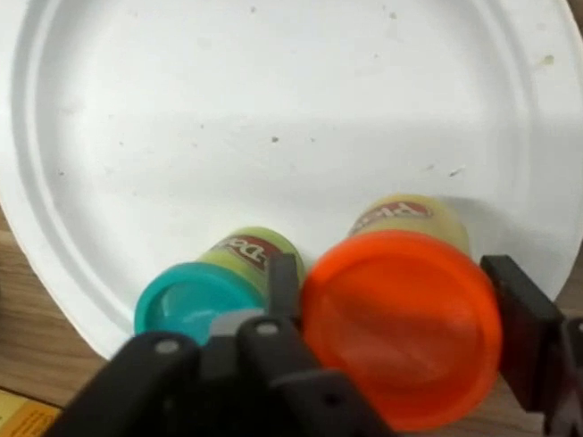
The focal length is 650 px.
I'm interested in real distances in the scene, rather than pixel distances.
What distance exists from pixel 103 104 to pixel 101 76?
11 millimetres

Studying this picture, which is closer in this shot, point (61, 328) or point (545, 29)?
point (545, 29)

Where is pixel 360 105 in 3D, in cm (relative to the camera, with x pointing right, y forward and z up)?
(2.4, 22.5, 3.9)

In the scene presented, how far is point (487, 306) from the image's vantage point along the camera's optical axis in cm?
14.9

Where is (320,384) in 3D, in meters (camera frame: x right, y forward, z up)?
(0.004, 0.101, -0.025)

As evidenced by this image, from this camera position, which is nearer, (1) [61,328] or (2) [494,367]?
(2) [494,367]

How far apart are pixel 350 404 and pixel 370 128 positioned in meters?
0.145

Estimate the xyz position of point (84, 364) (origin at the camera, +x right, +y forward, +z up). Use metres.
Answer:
(-0.098, 0.309, -0.069)

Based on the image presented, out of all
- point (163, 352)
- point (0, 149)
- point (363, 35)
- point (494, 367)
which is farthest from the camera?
point (0, 149)

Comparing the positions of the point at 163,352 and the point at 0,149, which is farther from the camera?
the point at 0,149

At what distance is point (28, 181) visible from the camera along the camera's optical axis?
257 mm

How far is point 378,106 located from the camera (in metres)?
0.224

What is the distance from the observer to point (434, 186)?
0.227 meters

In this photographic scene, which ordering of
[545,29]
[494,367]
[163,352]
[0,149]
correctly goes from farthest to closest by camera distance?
[0,149] → [545,29] → [494,367] → [163,352]

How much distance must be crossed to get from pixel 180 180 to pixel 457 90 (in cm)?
10.9

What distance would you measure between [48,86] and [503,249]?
175 mm

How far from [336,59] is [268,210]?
63 mm

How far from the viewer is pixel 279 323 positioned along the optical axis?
0.127 metres

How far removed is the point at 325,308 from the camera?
158 millimetres

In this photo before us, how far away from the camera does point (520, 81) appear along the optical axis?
194 mm

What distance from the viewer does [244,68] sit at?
0.232 meters

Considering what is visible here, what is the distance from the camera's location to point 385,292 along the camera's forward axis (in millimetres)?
154

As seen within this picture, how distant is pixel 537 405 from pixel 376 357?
0.122 ft
